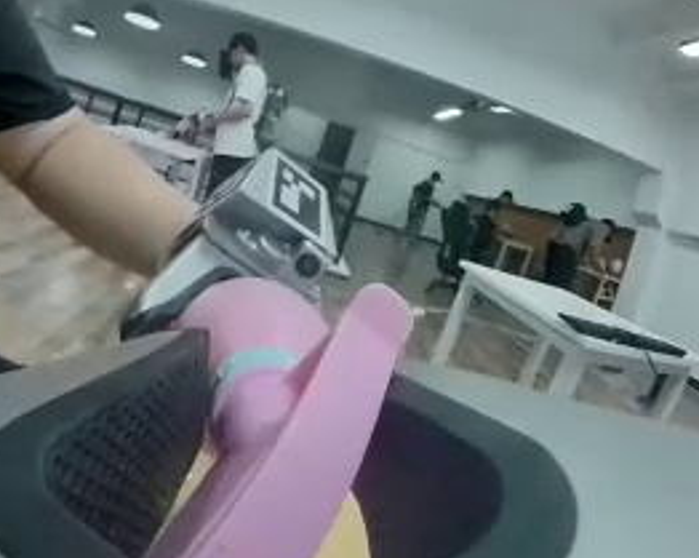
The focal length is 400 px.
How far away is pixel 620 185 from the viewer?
212.90 inches

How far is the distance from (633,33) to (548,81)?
1.27 metres

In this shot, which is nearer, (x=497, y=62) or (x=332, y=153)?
(x=497, y=62)

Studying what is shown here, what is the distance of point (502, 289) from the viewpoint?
1.68 m

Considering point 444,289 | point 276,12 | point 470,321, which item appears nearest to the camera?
point 276,12

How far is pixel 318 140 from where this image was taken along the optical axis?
233.32 inches

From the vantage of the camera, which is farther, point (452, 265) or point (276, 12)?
point (452, 265)

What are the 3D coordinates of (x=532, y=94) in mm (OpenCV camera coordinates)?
(2123, -1905, 4096)

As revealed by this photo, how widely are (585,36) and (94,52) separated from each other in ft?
23.68

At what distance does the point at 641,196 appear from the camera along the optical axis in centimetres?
497.1

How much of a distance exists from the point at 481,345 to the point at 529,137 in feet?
13.36

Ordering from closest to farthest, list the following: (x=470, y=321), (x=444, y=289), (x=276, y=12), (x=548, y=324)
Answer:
(x=548, y=324), (x=276, y=12), (x=470, y=321), (x=444, y=289)

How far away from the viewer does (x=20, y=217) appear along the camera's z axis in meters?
2.37

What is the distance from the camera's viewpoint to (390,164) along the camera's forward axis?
6.19 meters

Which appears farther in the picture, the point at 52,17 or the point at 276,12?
the point at 52,17

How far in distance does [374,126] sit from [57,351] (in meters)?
5.44

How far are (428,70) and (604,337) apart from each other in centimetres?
351.0

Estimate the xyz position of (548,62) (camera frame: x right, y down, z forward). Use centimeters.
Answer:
(236.9, -226.3, 400.8)

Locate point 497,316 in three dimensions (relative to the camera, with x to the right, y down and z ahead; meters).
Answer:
(1.766, 0.492, 5.019)

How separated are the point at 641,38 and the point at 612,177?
7.197 feet

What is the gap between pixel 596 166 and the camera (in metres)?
5.85

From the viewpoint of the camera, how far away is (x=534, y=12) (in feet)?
12.25

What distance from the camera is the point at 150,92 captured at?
17.634ft
